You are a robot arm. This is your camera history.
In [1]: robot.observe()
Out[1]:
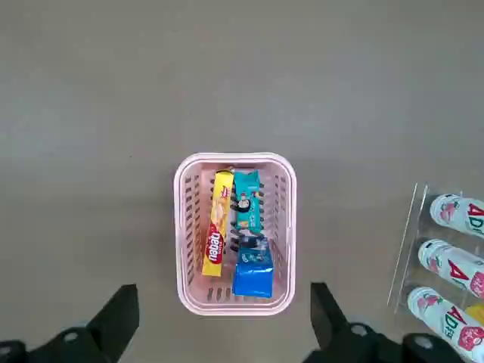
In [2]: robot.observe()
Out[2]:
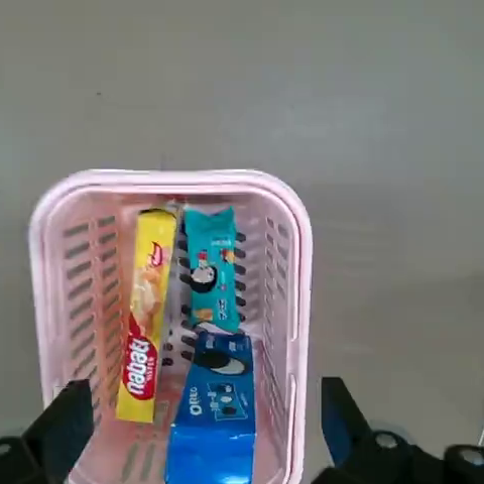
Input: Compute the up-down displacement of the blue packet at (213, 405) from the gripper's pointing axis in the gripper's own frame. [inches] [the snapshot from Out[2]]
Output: To bring the jaws onto the blue packet at (213, 405) vertically in the wrist view, the gripper should travel 3.5 inches down.
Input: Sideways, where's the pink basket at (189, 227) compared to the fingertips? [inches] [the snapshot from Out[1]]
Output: The horizontal offset in the image from the tool tip to the pink basket at (189, 227) is 3.5 inches to the left.
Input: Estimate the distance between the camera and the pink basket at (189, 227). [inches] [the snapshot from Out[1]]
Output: From where the picture was taken, the pink basket at (189, 227) is about 20.8 inches away.
